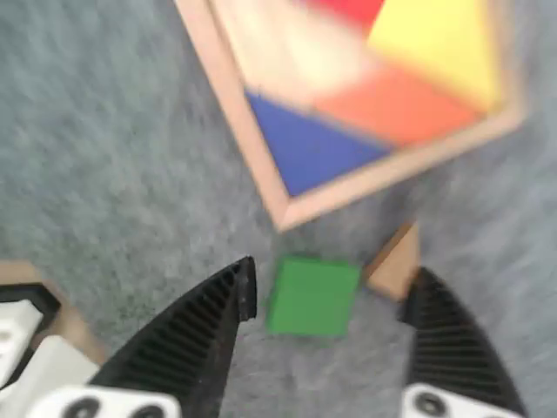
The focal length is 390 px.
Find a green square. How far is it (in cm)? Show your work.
Pixel: (312, 296)
Endpoints: (272, 292), (353, 303)
Span in pixels = √((353 − 272)² + (303 − 292)²) = 82 px
Real span ≈ 3.9 cm
Distance = focal length × real span ÷ span in pixels = 390 × 3.9 ÷ 82 = 18.5 cm
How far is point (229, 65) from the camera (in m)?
0.15
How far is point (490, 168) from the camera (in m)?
0.18
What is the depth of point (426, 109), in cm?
16.7
